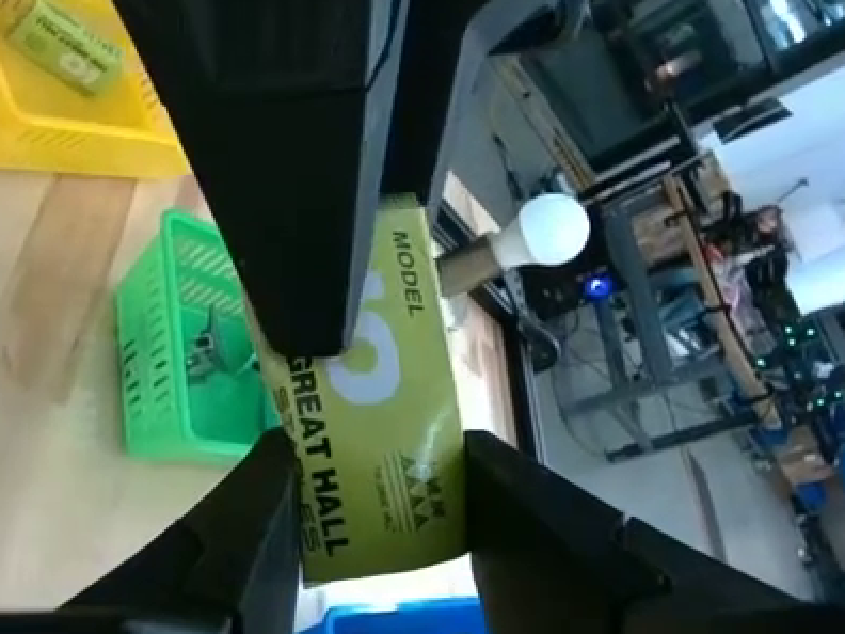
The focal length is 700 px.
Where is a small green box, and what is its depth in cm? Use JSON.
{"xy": [48, 35], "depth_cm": 34.5}
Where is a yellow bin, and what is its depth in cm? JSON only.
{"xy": [28, 127], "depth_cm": 28.6}
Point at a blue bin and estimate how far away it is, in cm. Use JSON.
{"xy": [442, 628], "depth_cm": 41.4}
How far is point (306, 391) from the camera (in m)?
0.100
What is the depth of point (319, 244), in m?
0.091
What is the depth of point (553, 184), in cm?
454.1
